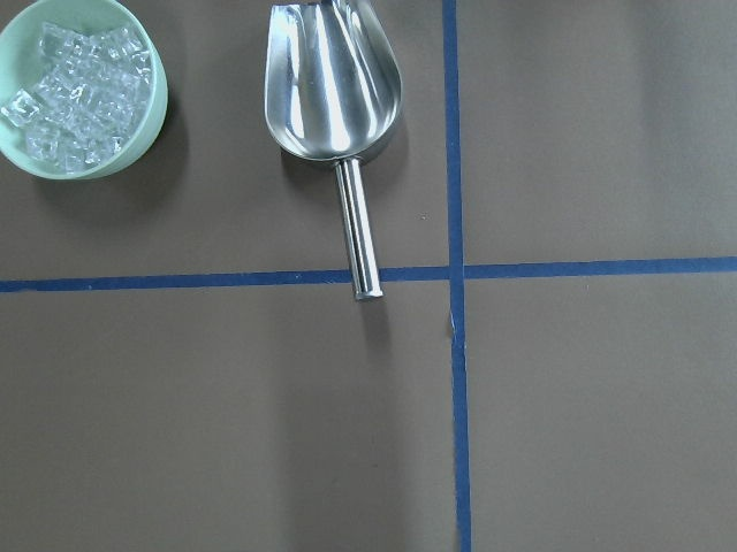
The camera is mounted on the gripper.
Q: what depth is pixel <708, 352> at
(Unit: metres)
A: 0.362
Q: Judging from the image, how far is pixel <609, 427> from pixel <556, 64> (metres)?
A: 0.260
Q: How far does the camera sit from pixel <174, 500> (metres)?
A: 0.406
Q: Tell me the distance between the camera and pixel <609, 427>. (Unit: metres)
A: 0.368
Q: Pixel <161, 181> — depth (metres)?
A: 0.420
Q: Where along the depth axis is pixel <29, 68>, counting from the camera (metres)?
A: 0.399
Q: How far does pixel <556, 64> lie from the point of view of this shot (metres)?
A: 0.385
Q: How far off is pixel <674, 480> from whoever took this picture (metres)?
A: 0.361
